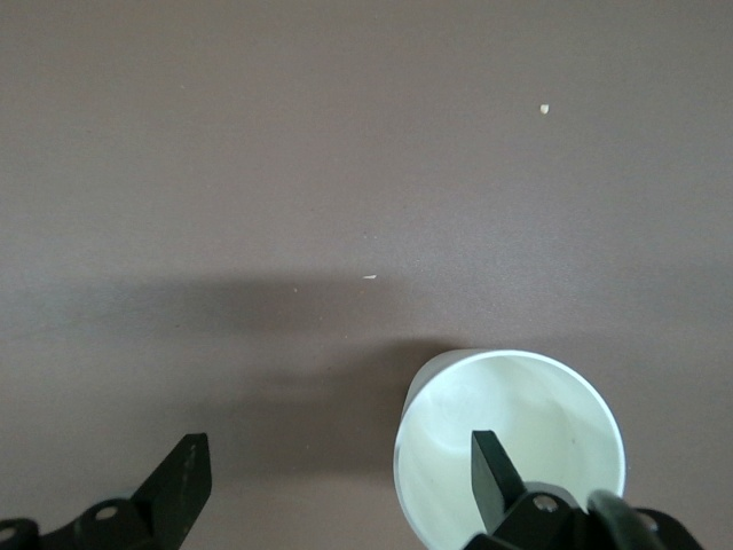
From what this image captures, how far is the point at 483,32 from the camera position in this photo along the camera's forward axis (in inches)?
9.23

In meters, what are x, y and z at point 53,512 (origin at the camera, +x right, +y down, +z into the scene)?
(-0.164, 0.123, 0.229)

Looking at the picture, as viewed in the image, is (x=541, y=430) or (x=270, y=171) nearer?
(x=541, y=430)

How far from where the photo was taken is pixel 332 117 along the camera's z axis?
234 mm

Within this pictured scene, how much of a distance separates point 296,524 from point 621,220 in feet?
0.757

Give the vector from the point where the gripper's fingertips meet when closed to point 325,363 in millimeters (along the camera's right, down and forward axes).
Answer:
(-12, -15, 66)

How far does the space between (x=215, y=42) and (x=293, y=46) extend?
42mm

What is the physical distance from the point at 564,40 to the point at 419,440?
221mm

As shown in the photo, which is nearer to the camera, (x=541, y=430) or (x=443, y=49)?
(x=541, y=430)

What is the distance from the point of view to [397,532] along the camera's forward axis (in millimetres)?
226

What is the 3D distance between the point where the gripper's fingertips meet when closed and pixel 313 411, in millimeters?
68

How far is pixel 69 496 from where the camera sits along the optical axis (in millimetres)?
229

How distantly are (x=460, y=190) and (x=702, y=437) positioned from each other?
17.7 centimetres

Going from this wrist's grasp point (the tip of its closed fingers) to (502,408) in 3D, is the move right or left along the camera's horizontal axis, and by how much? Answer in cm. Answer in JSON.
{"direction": "right", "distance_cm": 7.8}

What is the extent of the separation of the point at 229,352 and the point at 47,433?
0.105 metres

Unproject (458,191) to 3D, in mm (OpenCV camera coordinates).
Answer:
(47, -44, 232)

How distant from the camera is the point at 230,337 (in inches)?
9.08

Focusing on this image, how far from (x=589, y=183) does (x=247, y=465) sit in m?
0.230

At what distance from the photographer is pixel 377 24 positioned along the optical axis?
0.235 metres

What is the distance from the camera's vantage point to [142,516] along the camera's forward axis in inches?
4.28

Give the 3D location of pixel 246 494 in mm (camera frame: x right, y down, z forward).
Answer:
(-63, 113, 228)

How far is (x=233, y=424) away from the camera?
0.229 meters

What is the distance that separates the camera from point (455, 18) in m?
0.235

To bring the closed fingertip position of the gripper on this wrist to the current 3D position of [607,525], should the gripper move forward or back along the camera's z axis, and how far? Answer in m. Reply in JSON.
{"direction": "back", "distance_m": 0.065}
